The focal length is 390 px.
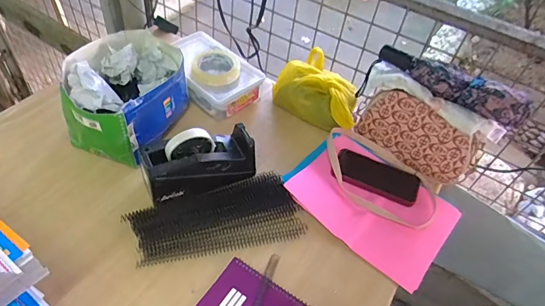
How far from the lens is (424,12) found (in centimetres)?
72.6

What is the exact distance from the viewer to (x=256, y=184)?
2.417ft

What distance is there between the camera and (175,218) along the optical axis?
2.194 feet

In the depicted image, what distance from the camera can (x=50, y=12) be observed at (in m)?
1.39

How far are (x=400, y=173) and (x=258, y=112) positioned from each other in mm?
344

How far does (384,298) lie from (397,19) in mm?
509

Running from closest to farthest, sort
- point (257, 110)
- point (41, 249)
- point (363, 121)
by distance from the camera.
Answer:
point (41, 249), point (363, 121), point (257, 110)

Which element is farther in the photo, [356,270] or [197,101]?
[197,101]

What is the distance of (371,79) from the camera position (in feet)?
2.59

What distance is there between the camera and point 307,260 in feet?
2.19

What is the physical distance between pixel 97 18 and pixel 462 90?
1.05m

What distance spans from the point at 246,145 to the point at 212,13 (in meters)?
0.46

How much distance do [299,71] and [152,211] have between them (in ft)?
1.44

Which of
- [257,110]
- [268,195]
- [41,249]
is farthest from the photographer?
[257,110]

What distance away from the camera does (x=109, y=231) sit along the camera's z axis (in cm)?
64.2

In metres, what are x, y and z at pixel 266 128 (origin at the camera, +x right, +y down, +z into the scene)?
(-0.015, -0.055, 0.896)

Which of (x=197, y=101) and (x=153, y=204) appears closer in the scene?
(x=153, y=204)

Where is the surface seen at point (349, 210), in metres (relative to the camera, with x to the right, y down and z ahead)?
(0.147, 0.111, 0.757)

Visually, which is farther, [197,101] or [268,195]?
[197,101]

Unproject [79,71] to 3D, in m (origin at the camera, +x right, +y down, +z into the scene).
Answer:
(-0.366, -0.155, 0.731)

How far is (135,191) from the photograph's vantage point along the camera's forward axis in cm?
69.4

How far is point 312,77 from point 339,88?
0.06 metres

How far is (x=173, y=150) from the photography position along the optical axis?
2.174 ft
